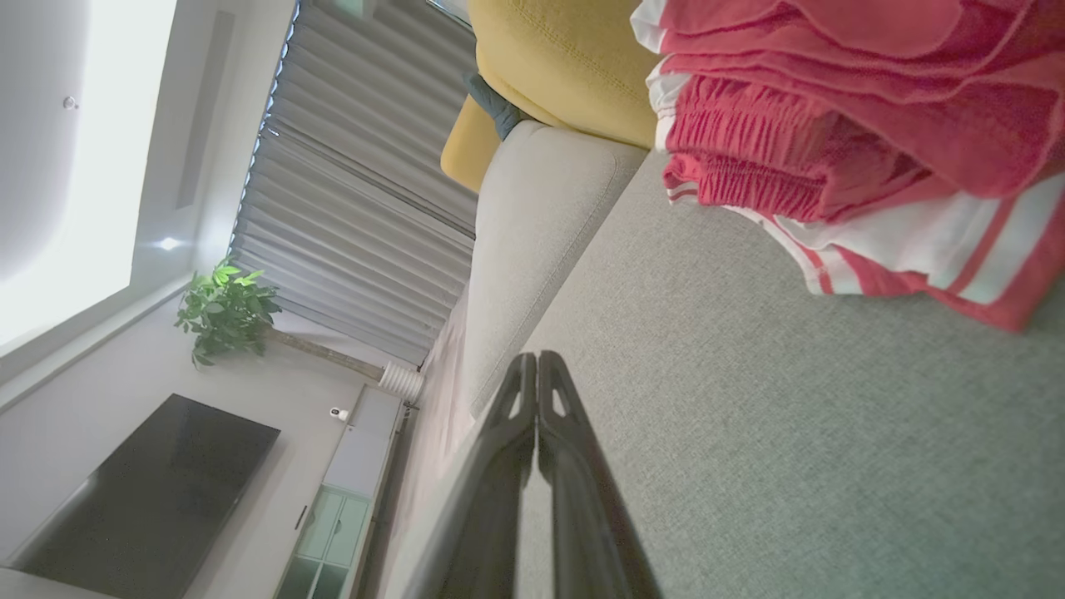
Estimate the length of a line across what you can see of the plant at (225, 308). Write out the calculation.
Real size ≈ 71.1 cm
Opposite edges: (209, 274), (247, 352)
Size in the image = √((247 − 209)² + (352 − 274)²) = 87 px
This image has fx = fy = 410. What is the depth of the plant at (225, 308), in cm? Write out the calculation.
Distance = focal length × real size / size in the image = 410 × 71.1 / 87 = 335.1 cm
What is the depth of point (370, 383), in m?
3.335
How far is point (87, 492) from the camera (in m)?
1.978
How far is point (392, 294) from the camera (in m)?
4.099
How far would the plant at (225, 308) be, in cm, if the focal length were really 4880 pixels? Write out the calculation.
Distance = focal length × real size / size in the image = 4880 × 71.1 / 87 = 3988.1 cm
